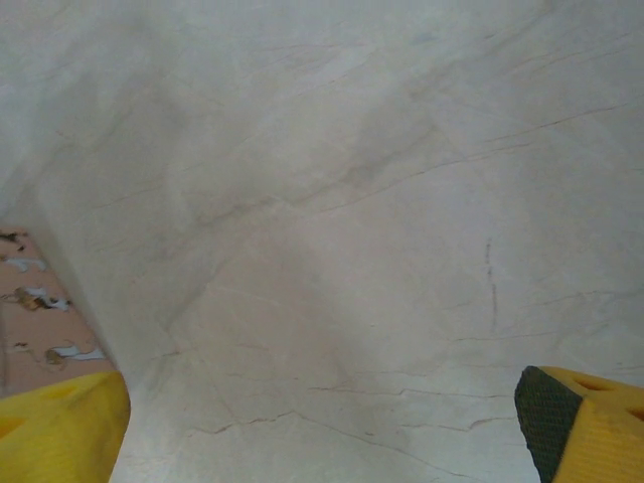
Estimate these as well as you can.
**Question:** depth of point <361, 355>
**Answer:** 0.208 m

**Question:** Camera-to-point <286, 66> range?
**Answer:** 0.248 m

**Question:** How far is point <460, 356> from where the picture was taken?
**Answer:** 0.193 m

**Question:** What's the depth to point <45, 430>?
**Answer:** 0.068 m

